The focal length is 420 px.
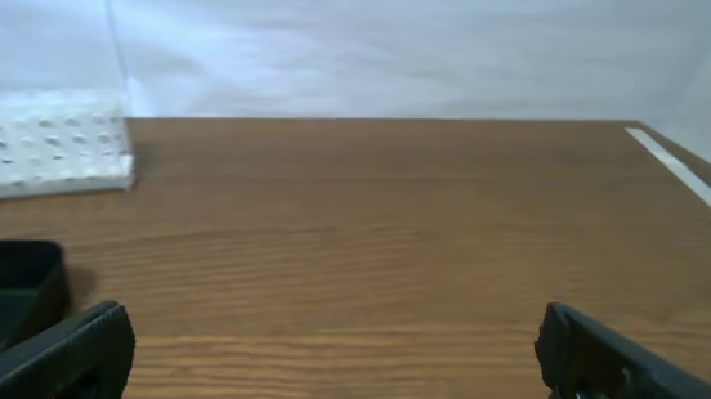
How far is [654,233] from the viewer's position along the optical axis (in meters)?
0.432

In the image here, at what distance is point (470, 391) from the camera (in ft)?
0.882

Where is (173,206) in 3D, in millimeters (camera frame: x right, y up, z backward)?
(-182, -7, -410)

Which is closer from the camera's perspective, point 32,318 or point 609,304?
point 32,318

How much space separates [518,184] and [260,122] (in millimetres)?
345

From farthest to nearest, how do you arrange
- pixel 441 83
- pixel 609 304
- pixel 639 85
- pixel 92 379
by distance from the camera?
pixel 639 85
pixel 441 83
pixel 609 304
pixel 92 379

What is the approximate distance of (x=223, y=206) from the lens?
41.5 centimetres

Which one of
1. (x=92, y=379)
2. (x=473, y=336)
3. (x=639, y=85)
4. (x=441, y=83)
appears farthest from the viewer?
(x=639, y=85)

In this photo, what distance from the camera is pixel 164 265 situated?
340mm

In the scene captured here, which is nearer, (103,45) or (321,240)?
(321,240)

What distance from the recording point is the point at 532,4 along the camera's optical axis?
56.2cm

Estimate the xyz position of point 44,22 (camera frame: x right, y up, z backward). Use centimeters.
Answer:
(-38.2, 21.8, -49.4)

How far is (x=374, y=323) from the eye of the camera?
1.010 ft

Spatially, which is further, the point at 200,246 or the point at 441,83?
the point at 441,83

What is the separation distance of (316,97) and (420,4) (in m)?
0.183

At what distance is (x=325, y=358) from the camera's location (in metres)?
0.281

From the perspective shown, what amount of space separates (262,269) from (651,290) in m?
0.326

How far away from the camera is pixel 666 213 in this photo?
0.466 m

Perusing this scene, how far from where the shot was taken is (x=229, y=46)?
0.542m

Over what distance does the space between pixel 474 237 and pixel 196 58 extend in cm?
41.5

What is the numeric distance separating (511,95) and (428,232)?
1.105 ft

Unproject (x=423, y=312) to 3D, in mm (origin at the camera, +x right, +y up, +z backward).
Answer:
(51, -85, -321)

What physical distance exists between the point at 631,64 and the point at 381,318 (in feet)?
1.875
